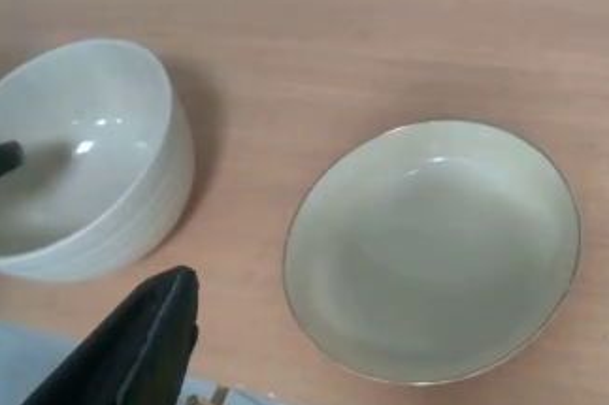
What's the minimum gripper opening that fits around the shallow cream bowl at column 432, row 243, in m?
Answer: 0.14 metres
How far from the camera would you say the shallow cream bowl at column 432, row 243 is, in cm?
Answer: 30 centimetres
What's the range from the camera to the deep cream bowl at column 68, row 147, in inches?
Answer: 15 inches
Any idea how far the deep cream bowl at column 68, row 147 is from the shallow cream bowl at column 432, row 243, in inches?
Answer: 10 inches
